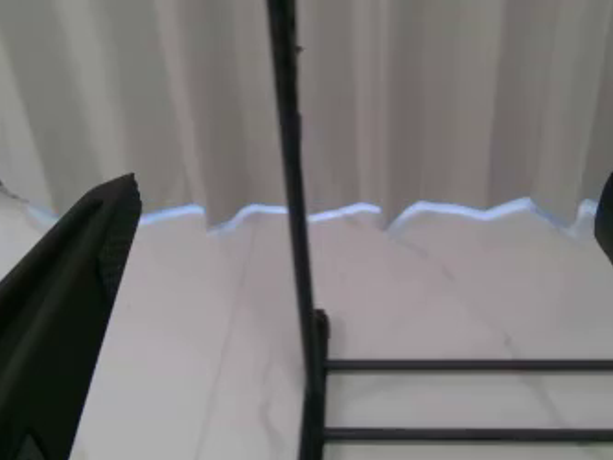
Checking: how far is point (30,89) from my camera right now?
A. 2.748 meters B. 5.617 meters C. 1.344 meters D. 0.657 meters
C.
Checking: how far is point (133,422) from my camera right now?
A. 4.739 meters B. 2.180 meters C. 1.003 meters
C.
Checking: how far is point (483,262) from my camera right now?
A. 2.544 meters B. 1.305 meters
B.
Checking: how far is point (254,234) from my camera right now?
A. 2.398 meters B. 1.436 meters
B.
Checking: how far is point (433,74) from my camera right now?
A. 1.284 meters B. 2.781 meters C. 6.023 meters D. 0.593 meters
A.
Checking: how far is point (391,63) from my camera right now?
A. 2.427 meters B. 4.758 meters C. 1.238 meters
C.
